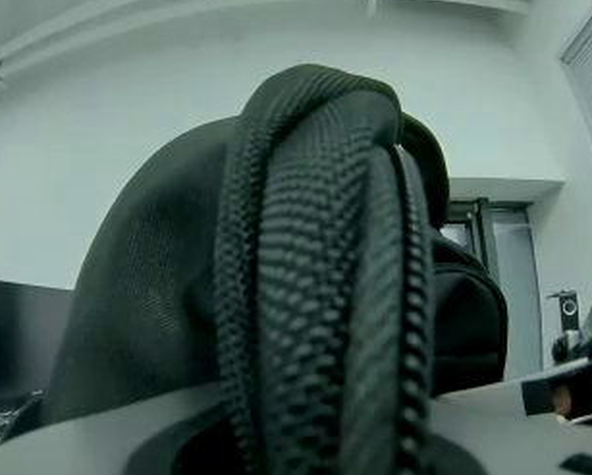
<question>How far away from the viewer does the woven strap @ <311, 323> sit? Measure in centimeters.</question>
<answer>around 6.3 centimeters</answer>
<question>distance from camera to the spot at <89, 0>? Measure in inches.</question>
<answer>around 47.5 inches</answer>
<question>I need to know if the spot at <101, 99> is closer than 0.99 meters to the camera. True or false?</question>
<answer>false</answer>
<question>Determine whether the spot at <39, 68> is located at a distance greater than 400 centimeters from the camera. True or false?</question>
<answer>false</answer>
